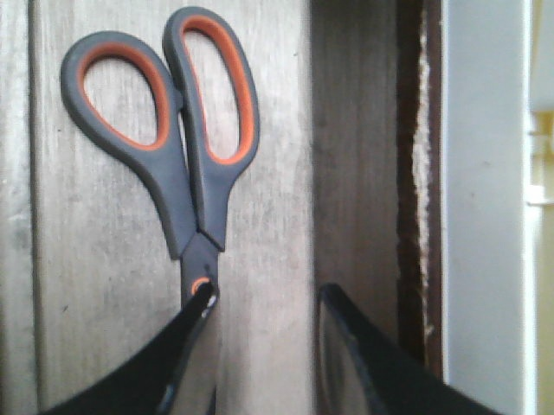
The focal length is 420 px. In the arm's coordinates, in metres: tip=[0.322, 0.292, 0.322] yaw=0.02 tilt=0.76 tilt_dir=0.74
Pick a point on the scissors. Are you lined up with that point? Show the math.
Scissors: at (189, 188)
Where the gripper would land, going straight down: (171, 292)
Offset right in the image: about 0.003 m
Offset up in the image: about 0.044 m
Image right, in the arm's axes = (cos(yaw), sin(yaw)) = (cos(0.02), sin(0.02)) = (1.000, 0.020)
Image up, in the arm's axes = (-sin(yaw), cos(yaw)) = (-0.020, 1.000)
Move = offset right * image right + offset up * image up = 0.003 * (1.000, 0.020) + 0.044 * (-0.020, 1.000) = (0.002, 0.044) m
New position = tip + move = (0.322, 0.292) + (0.002, 0.044) = (0.324, 0.336) m
Distance to move = sqrt(0.002^2 + 0.044^2) = 0.044 m
Lined up (within 0.02 m)? 0.044 >= 0.02, so no
